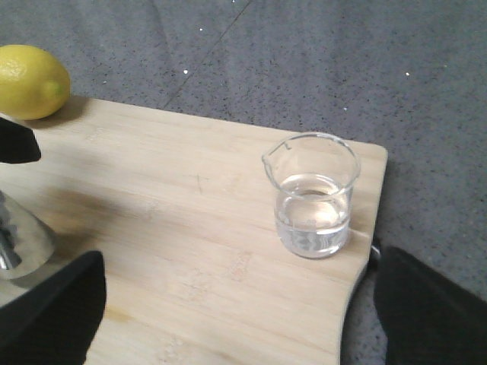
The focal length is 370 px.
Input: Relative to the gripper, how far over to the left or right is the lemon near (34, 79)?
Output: 174 millimetres left
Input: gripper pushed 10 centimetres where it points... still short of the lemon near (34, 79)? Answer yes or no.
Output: yes
